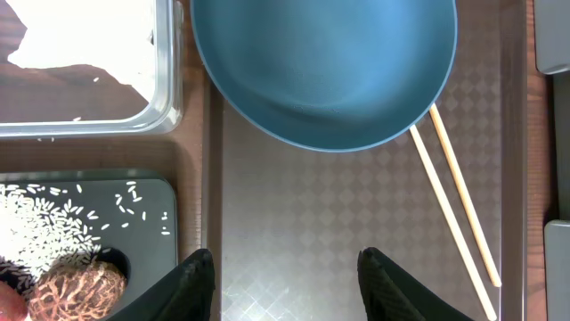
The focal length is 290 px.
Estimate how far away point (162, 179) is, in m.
0.234
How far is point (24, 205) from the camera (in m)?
0.216
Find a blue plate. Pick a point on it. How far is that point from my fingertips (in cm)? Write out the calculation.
Where the fingertips would meet: at (284, 263), depth ≈ 9.5 cm
Blue plate: at (329, 68), depth ≈ 25.8 cm
Ahead = object depth − fingertip depth = 25.8 − 9.5 = 16.3 cm
Right of the fingertips ≈ 3.9 cm
Down from the fingertips ≈ -11.6 cm
Straight-line distance = √(ahead² + right² + down²) = √(16.3² + 3.9² + (-11.6)²) = 20.4 cm
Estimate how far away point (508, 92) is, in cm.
28.7
